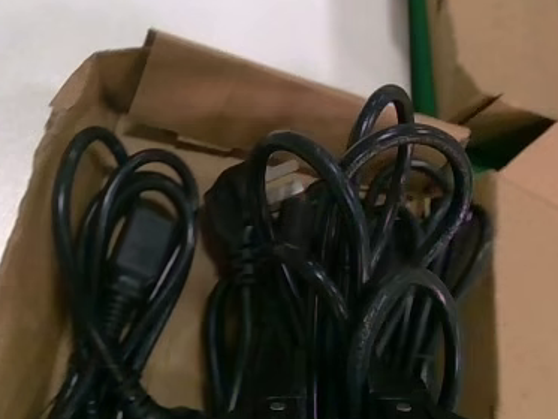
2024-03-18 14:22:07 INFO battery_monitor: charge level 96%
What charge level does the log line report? The log line reports a charge level of 96%.
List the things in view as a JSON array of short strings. ["black cables", "black plug or connector", "open cardboard box", "cardboard flaps", "green object", "whitish surface"]
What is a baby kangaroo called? A joey.
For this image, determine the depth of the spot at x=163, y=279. 264 mm.
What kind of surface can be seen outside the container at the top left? It is a plain, pale, whitish surface.
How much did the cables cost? Can't tell from the photo.
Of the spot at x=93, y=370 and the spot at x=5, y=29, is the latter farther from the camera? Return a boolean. True
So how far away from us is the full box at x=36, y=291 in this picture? 239 mm.
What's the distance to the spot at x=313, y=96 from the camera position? 282 mm.
